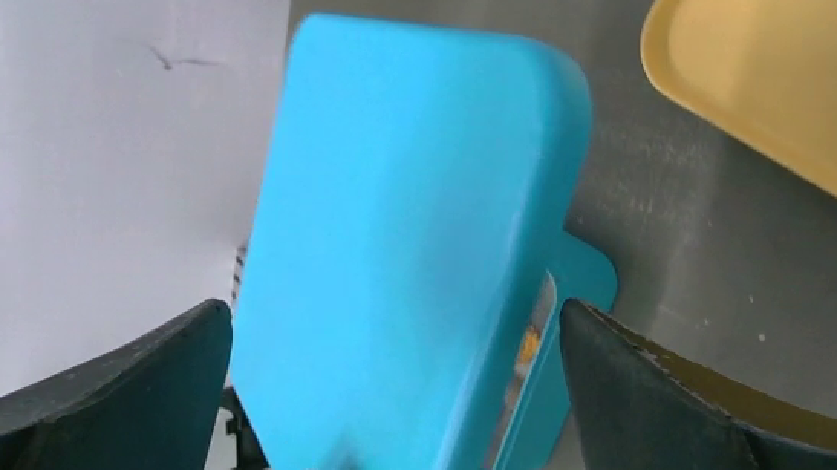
Which way is the tray seen at (771, 31) from the fingertips, left or right, and how far? In centimetres, please. right: 18.8
How far does the arm still need to advance before the fingertips are even with the tray seen at (771, 31)? In centimetres, please. Digits only. 18.8
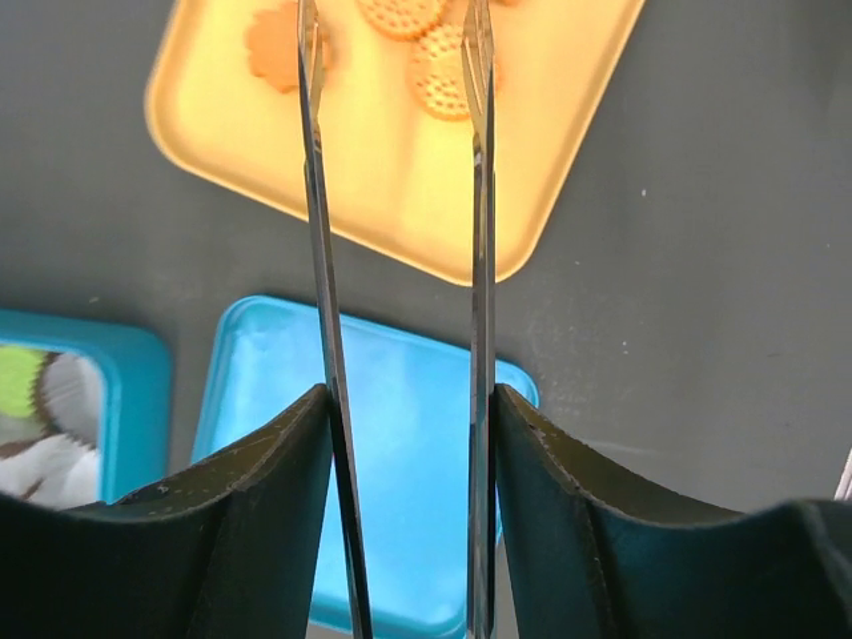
Which way is the orange cookie seen at (270, 36) from the fingertips, left or right, and how far? In centimetres, please. left: 7.6
How far does the arm still need to advance before the fingertips are even with the blue lid seen at (409, 380)? In centimetres, please. Digits only. 8.9
